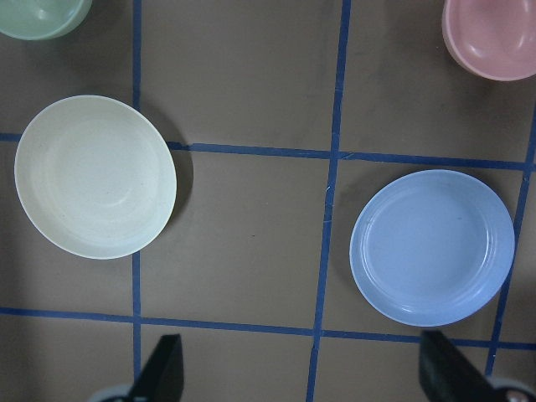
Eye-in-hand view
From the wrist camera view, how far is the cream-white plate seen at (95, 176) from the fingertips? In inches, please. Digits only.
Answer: 16.4
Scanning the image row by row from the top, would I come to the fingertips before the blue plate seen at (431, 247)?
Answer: No
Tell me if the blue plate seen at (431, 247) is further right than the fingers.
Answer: Yes
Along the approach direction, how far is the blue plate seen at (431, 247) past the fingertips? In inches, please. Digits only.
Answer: 13.3
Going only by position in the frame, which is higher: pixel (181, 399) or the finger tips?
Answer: The finger tips
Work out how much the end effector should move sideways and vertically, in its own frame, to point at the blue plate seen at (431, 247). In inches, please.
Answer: right 7.7; down 1.6
